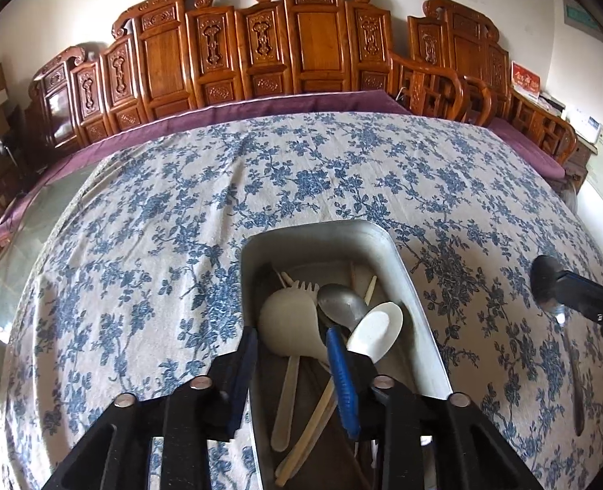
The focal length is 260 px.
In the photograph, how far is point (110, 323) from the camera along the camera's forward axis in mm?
211

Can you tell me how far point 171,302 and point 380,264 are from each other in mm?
203

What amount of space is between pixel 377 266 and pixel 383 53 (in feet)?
3.942

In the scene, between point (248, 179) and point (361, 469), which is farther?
point (248, 179)

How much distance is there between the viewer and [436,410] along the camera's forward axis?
6.3cm

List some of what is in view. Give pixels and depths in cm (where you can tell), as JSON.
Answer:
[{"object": "steel spoon", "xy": [342, 305], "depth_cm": 20.7}, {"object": "cream ladle-like spoon", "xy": [287, 328], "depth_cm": 18.0}, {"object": "pale fork", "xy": [306, 286]}, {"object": "white spoon", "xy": [378, 328], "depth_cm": 16.7}]

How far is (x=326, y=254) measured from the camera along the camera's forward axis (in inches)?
9.43

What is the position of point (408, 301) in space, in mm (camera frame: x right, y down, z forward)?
(79, 40, 176)

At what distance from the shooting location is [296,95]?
98.4 centimetres

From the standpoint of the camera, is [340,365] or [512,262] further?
[512,262]

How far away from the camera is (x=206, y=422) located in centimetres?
6.0

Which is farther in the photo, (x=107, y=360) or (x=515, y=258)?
(x=515, y=258)

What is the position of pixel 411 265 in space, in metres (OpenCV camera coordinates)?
(0.113, 0.019, 0.251)

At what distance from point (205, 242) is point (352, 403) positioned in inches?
9.79

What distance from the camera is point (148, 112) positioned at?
3.204 ft

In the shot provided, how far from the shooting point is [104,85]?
2.739 ft

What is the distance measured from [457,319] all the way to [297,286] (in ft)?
0.513

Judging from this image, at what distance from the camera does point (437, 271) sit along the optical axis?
9.66 inches
